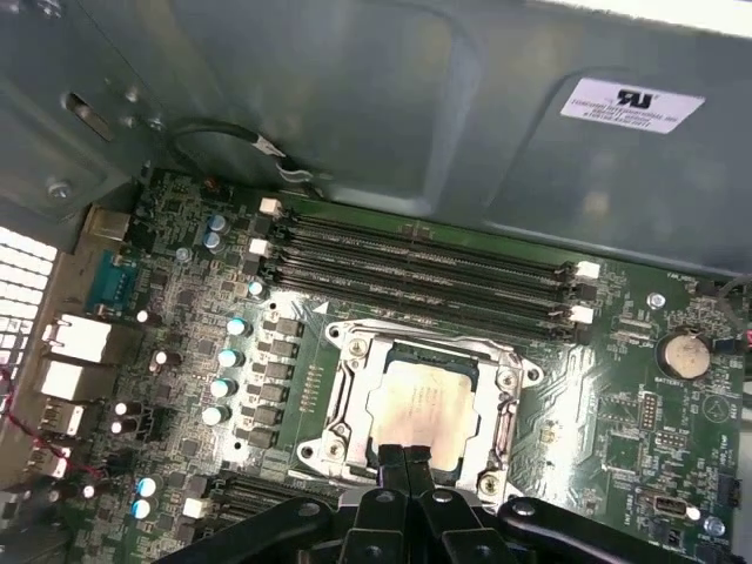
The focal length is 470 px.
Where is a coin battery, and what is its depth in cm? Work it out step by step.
Pixel: (684, 354)
Opposite edges: (656, 355), (711, 355)
Span in pixels = 711 - 656 = 55 px
Actual span ≈ 2.4 cm
Distance = focal length * actual span / span in pixels = 470 * 2.4 / 55 = 20.5 cm
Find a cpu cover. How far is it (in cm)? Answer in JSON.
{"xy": [350, 394], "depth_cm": 21.1}
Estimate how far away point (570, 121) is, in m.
0.131
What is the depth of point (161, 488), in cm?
20.9
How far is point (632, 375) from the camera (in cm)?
21.4
